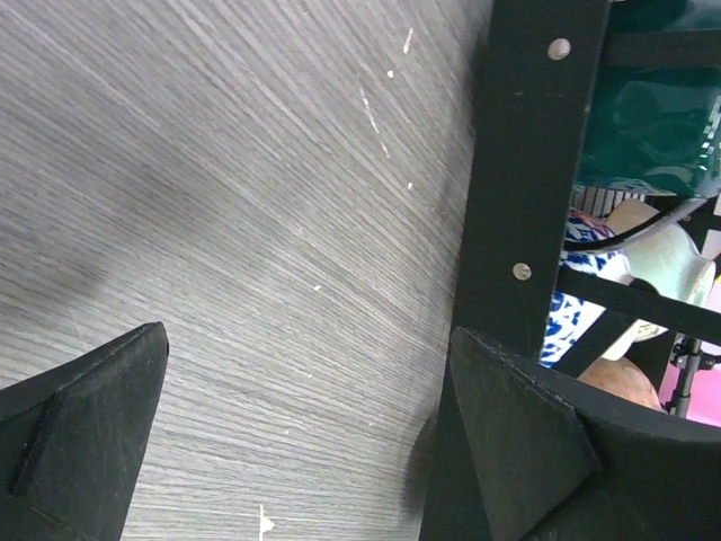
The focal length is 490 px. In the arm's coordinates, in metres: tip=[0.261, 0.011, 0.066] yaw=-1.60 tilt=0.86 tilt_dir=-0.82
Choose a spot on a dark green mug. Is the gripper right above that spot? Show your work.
Dark green mug: pixel (675, 123)
Spot straight below the gripper: (215, 285)
Gap right in the picture ≈ 0.154 m
Gap up in the picture ≈ 0.062 m
Picture right, in the arm's axes = (cos(yaw), sin(yaw)) = (cos(-1.60), sin(-1.60)) = (-0.029, -1.000)
Picture up, in the arm's axes = (-sin(yaw), cos(yaw)) = (1.000, -0.029)
Move = gap right * picture right + gap up * picture up = 0.154 * (-0.029, -1.000) + 0.062 * (1.000, -0.029) = (0.058, -0.156) m
Target = tip + move = (0.261, 0.011) + (0.058, -0.156) = (0.319, -0.145) m
Distance to move = sqrt(0.058^2 + (-0.156)^2) = 0.166 m
Lined up (within 0.02 m)? 0.166 >= 0.02, so no
